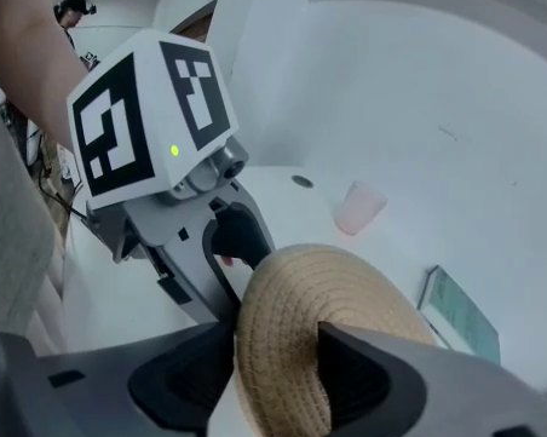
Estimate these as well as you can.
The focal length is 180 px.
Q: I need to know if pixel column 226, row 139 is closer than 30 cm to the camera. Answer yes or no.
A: yes
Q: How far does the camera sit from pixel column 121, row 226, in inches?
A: approximately 3.1 in
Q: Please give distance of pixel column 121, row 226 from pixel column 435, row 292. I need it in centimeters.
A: approximately 45.5 cm
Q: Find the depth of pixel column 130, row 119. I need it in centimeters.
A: approximately 5.4 cm
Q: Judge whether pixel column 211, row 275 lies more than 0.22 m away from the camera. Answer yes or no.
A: no
